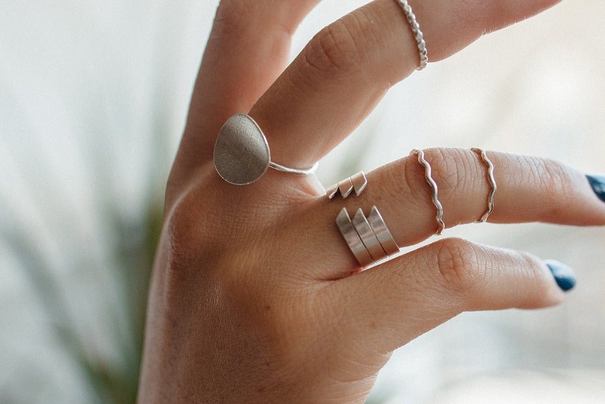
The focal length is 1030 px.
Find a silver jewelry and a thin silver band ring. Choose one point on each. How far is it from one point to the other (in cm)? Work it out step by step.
Silver jewelry: at (247, 153), depth ≈ 20.1 cm
Thin silver band ring: at (413, 25), depth ≈ 20.5 cm
Gap across the image ≈ 4.1 cm
Depth gap = 20.5 - 20.1 = 0.4 cm
Total distance = √(gap across the image² + depth gap²) = √(4.1² + 0.4²) = 4.1 cm
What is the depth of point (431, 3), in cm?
20.4
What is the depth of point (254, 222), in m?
0.206
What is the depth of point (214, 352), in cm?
20.8
